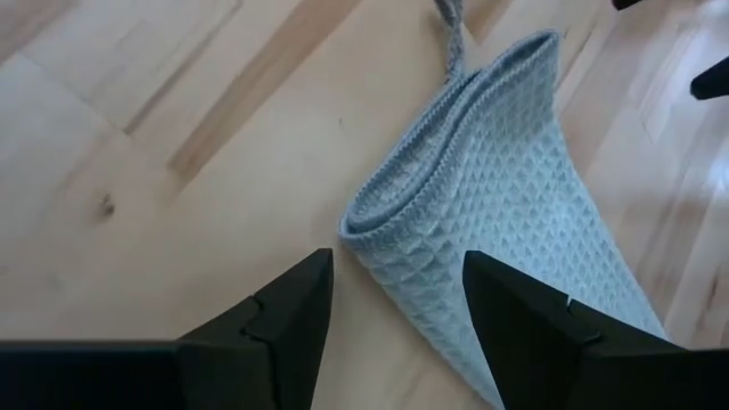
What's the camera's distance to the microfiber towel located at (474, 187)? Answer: Around 14.2 cm.
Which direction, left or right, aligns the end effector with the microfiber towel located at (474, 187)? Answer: Right!
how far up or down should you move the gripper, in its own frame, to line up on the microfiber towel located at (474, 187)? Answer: A correction of 1.4 cm up.
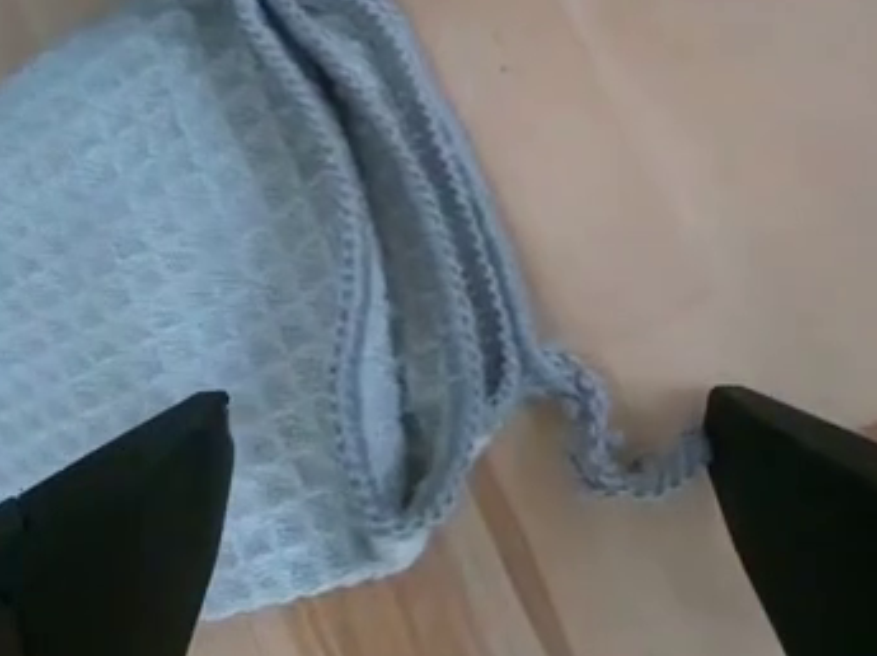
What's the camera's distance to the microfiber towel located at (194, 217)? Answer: Around 13.3 cm.
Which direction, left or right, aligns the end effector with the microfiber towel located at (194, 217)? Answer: Left!
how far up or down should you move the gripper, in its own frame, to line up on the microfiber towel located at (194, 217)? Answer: A correction of 1.9 cm up.
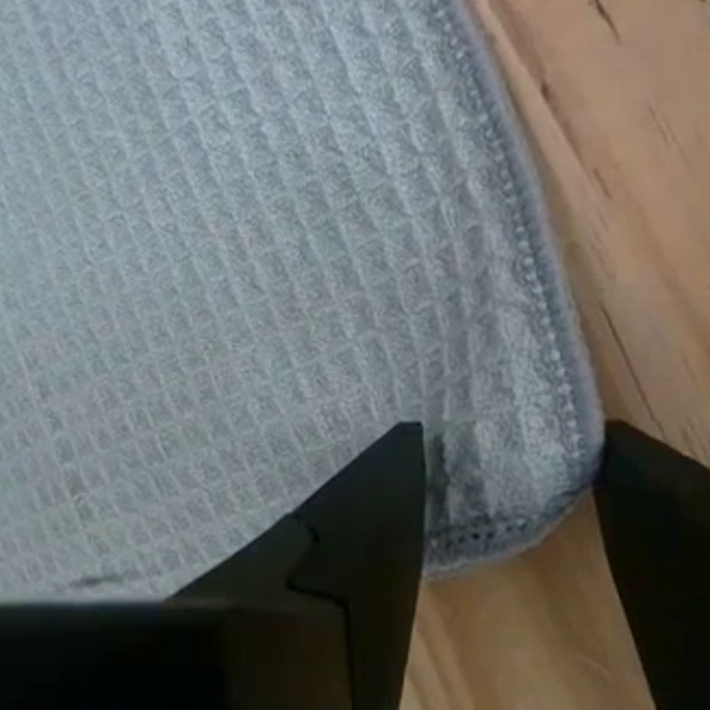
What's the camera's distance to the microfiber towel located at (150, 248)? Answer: Around 14.1 cm.
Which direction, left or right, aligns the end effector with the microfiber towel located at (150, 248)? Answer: Left!
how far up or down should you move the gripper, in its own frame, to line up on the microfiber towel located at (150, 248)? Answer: A correction of 2.2 cm up.
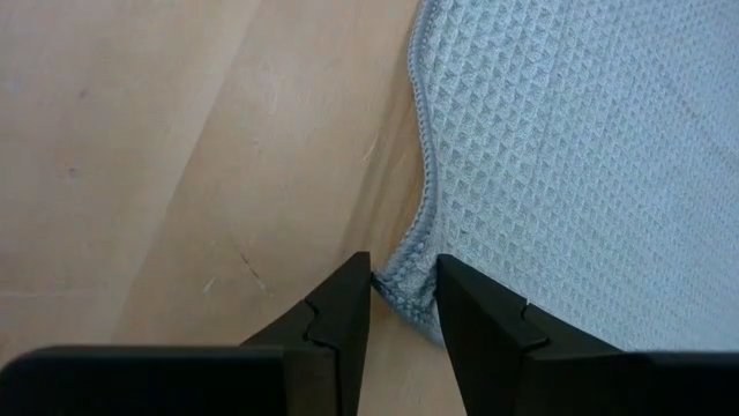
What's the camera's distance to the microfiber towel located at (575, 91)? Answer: Around 16.7 cm.
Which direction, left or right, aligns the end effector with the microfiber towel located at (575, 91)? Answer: Right!
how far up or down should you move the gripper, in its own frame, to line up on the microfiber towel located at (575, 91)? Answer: A correction of 4.9 cm up.
